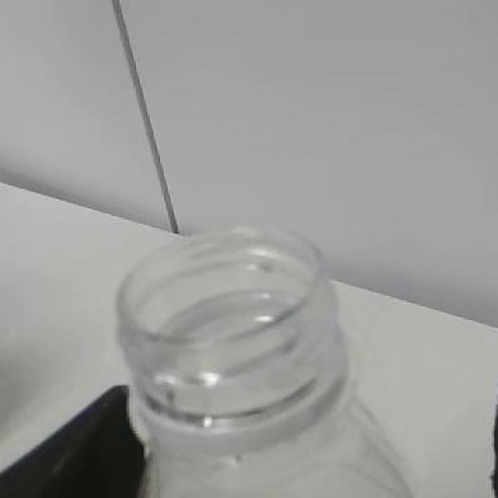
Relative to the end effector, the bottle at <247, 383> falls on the left.
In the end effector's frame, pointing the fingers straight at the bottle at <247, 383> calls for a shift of 0.035 meters to the left and 0.110 meters down.
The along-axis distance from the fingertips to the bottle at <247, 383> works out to 0.176 meters.
